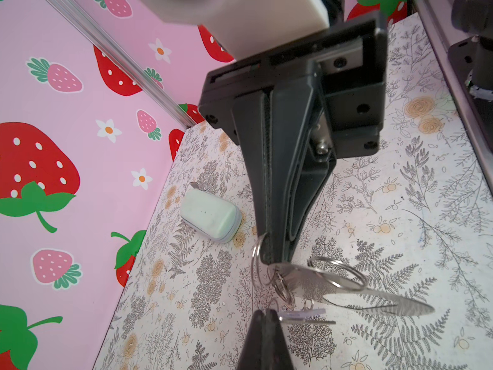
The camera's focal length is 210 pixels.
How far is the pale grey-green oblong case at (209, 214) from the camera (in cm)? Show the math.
Real size ≈ 7.2 cm
Opposite edges: (201, 232), (218, 197)
Apparent size = √((218 - 201)² + (232 - 197)²) = 39 px
Depth = focal length × real size / apparent size = 210 × 7.2 / 39 = 38.8 cm
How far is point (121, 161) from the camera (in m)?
0.615
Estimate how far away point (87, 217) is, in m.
0.529
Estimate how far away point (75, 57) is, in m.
0.557
